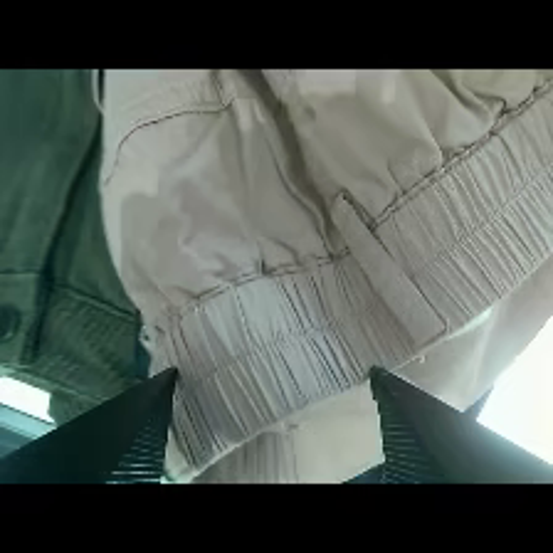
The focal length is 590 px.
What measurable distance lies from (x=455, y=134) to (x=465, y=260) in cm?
3.7

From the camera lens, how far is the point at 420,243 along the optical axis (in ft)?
0.570

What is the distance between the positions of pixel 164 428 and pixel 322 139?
98 mm

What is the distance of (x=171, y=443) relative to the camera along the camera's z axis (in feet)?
0.489

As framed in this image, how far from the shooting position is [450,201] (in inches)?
6.74

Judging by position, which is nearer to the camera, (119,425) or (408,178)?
(119,425)

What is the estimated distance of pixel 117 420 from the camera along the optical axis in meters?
0.121

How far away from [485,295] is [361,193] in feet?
0.152

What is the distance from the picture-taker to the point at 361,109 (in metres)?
0.177

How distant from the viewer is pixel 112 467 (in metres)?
0.109

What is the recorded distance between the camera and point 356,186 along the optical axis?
179mm

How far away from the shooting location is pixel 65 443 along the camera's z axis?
109 millimetres

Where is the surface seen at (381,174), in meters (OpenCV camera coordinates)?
(0.037, -0.033, 0.176)

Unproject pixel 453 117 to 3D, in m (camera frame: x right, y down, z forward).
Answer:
(0.057, -0.049, 0.172)

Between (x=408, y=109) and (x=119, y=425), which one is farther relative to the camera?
(x=408, y=109)

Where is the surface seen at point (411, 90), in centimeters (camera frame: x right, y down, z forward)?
(4.5, -5.7, 17.3)

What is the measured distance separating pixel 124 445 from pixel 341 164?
0.107 m

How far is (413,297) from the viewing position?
6.79 inches

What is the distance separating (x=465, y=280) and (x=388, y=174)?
1.51 inches

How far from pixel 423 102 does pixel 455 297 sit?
0.058 meters

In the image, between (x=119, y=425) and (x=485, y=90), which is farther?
(x=485, y=90)
